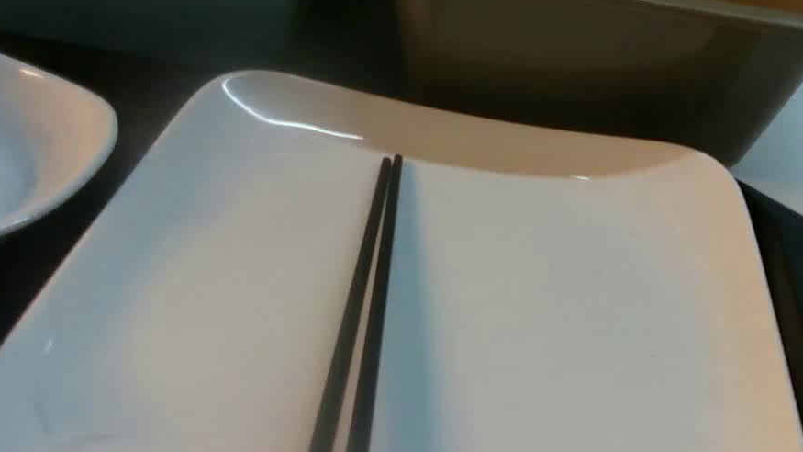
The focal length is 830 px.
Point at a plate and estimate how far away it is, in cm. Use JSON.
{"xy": [585, 371], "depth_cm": 28.1}
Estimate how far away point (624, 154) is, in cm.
37.1
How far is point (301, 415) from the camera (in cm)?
25.2
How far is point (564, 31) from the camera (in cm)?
34.5
